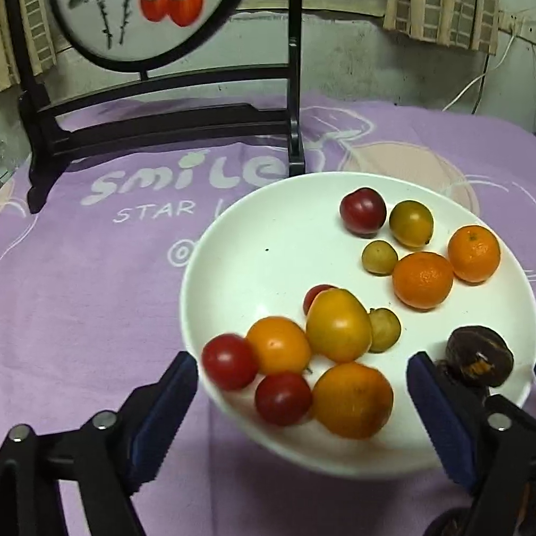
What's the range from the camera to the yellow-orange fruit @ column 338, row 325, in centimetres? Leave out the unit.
17.0

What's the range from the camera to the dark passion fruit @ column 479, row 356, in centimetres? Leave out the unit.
14.8

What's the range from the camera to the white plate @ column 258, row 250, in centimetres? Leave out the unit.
26.3

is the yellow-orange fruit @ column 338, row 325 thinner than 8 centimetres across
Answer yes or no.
yes

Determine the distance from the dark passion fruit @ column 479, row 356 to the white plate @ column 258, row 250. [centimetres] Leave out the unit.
18.2

